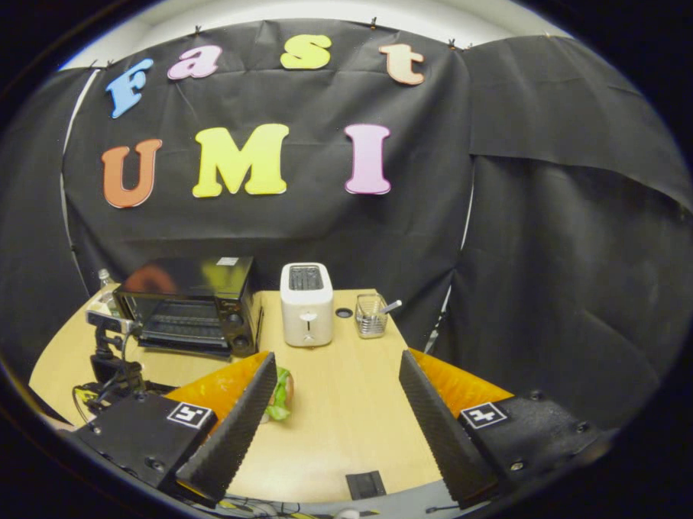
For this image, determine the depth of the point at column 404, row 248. 36.5 inches
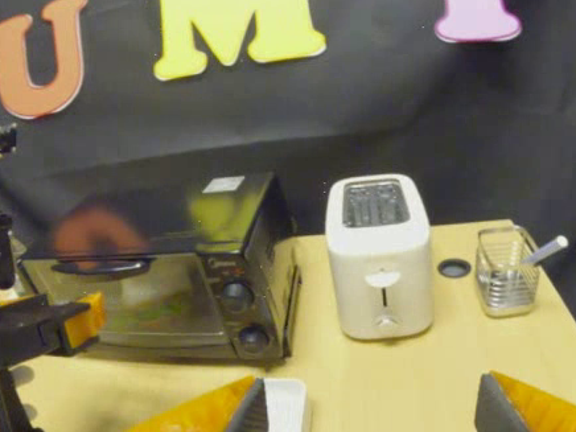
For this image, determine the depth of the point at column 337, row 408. 16.6 inches
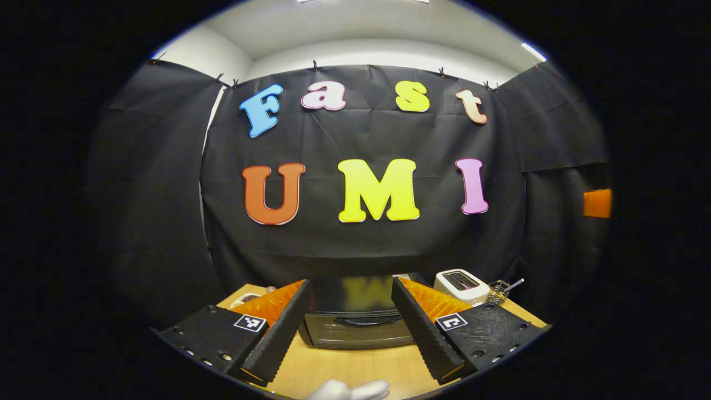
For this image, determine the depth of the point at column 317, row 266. 27.0 inches
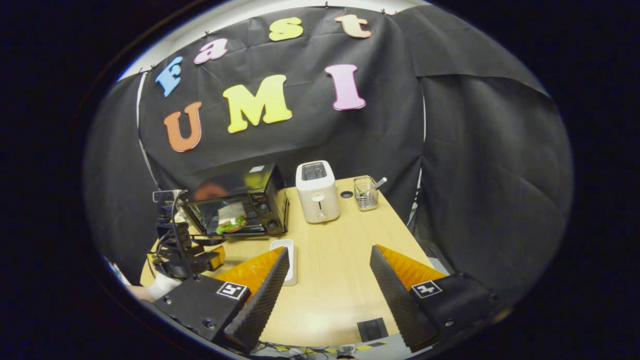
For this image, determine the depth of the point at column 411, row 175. 35.0 inches
